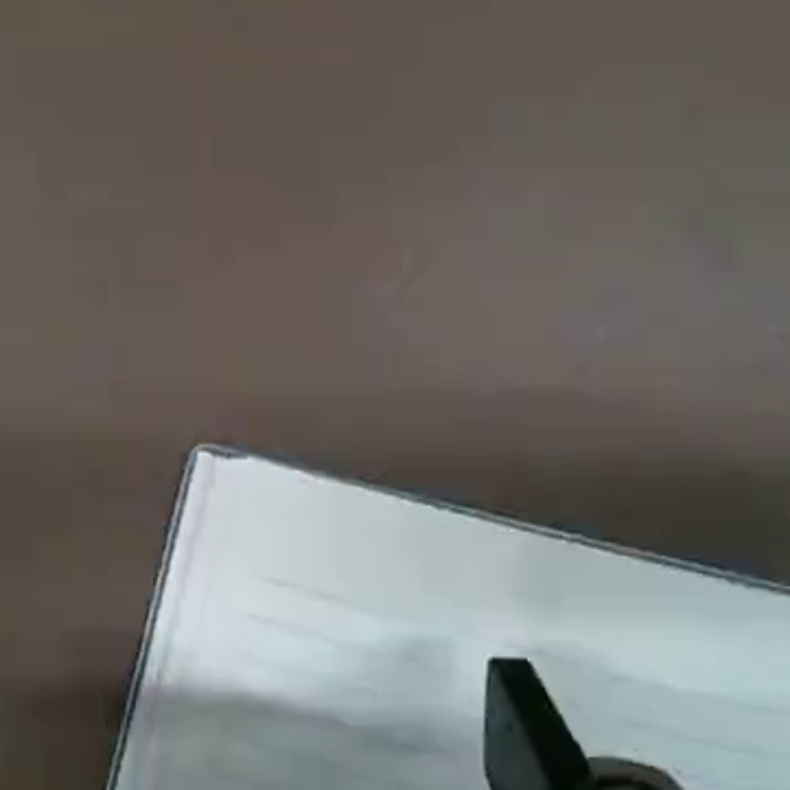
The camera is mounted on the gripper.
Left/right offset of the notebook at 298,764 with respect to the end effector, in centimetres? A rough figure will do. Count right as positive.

+1

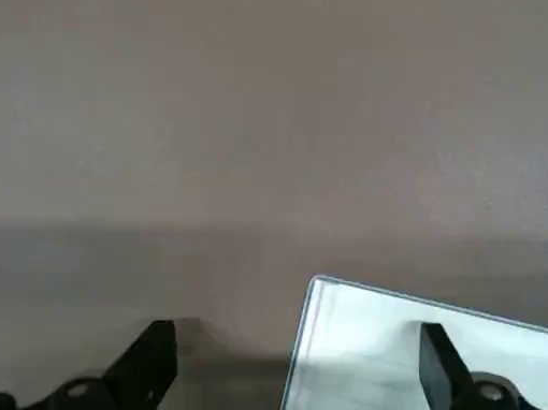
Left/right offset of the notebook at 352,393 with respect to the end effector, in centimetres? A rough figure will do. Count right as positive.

+2

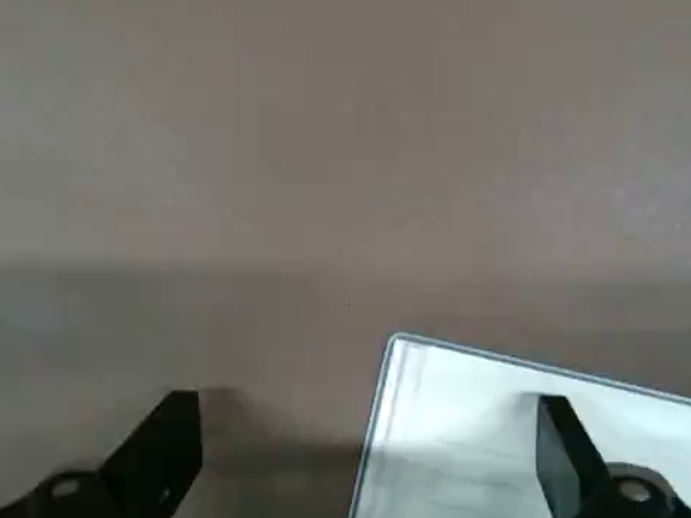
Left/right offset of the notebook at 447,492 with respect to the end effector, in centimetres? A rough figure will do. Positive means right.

+2

